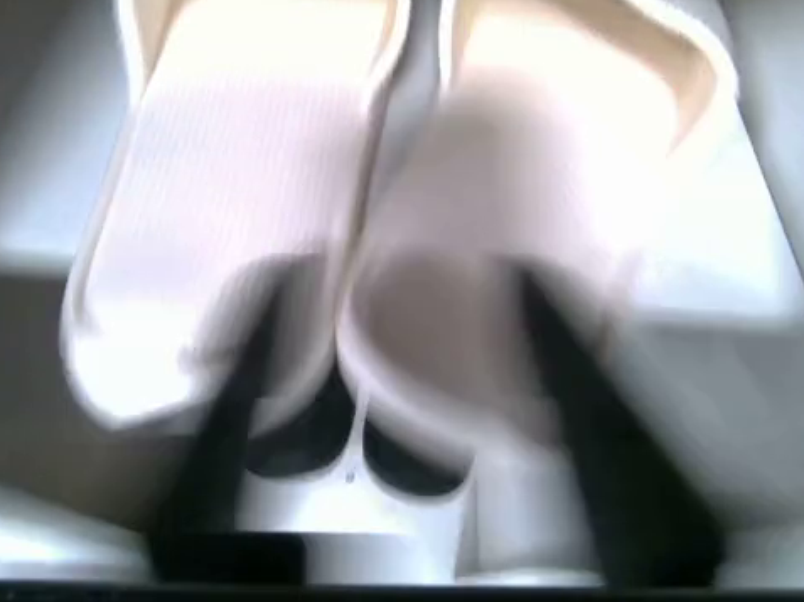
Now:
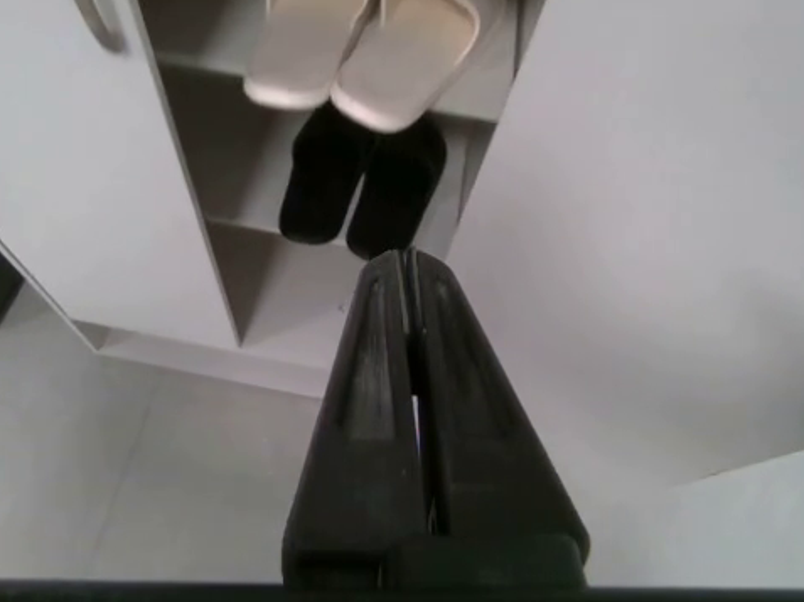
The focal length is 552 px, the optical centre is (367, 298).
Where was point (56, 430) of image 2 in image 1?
out of view
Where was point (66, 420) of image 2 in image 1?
out of view
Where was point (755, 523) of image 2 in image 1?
out of view
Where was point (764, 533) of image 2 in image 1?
out of view
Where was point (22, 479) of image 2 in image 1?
out of view
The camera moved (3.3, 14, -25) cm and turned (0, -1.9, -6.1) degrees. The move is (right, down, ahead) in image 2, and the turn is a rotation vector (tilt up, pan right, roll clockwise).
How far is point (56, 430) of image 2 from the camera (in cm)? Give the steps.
In image 1: out of view, so can't triangulate
Depth by eye ≈ 85.4 cm
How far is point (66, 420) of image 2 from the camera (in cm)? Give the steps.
In image 1: out of view, so can't triangulate
Depth by eye ≈ 86.0 cm
